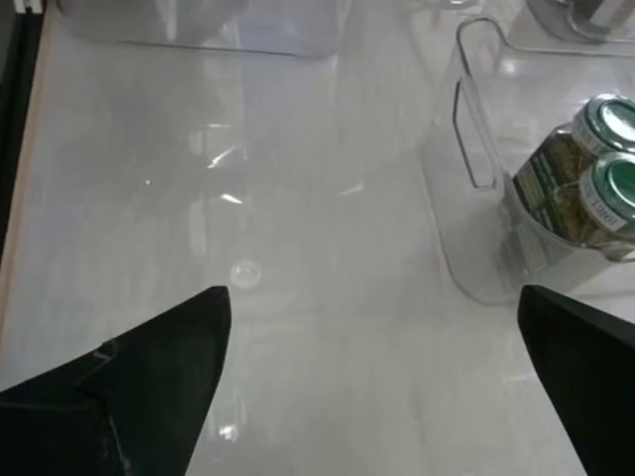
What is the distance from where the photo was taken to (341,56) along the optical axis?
1.291 ft

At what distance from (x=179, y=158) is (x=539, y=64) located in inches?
14.26

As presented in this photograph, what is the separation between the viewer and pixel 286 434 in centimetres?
24.1

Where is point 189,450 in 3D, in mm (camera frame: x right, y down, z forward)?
(-25, 43, 88)

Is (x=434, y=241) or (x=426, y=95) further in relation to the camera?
(x=426, y=95)

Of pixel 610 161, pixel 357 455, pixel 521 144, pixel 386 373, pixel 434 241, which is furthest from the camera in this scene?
pixel 521 144

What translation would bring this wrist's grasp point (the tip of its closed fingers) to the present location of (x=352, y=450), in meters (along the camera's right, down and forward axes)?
(0.002, 0.101, 0.133)

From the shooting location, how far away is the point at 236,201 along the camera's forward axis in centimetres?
30.8

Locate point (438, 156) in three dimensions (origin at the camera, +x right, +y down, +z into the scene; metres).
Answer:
(0.100, -0.067, 0.350)

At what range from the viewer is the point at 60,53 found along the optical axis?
0.355m

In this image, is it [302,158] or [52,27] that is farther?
[52,27]

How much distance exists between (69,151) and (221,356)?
27.5 centimetres

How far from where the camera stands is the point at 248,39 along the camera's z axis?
15.32 inches

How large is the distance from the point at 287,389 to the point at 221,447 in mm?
46

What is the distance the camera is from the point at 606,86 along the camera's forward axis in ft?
1.373

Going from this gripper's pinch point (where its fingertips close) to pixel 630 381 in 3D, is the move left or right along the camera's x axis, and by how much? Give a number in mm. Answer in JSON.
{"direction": "right", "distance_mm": 35}

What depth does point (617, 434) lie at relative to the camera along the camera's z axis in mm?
73

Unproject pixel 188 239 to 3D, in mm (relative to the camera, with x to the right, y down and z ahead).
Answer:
(-85, 1, 290)

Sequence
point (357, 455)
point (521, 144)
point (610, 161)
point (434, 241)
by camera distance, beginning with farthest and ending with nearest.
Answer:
point (521, 144), point (434, 241), point (357, 455), point (610, 161)

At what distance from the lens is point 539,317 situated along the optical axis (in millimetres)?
95

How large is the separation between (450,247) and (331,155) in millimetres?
115

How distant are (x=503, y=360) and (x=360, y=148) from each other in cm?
18.8

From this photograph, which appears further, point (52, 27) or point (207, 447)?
point (52, 27)

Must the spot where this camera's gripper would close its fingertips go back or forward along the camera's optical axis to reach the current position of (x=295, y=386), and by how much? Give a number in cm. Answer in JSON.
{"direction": "forward", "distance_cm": 14.6}

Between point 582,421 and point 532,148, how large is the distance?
13.18 inches

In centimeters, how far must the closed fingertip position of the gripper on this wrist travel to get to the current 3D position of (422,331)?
18.2

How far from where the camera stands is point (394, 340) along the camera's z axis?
273mm
